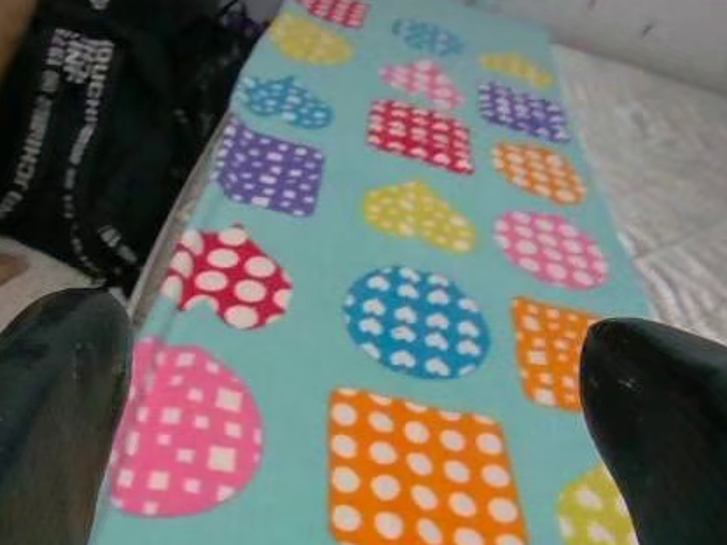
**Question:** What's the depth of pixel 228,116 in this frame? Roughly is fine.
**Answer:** 78cm.

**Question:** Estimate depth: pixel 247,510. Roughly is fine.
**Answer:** 43cm.

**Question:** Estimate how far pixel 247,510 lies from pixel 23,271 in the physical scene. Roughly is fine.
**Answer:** 79cm.

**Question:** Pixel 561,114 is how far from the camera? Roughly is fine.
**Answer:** 107cm.

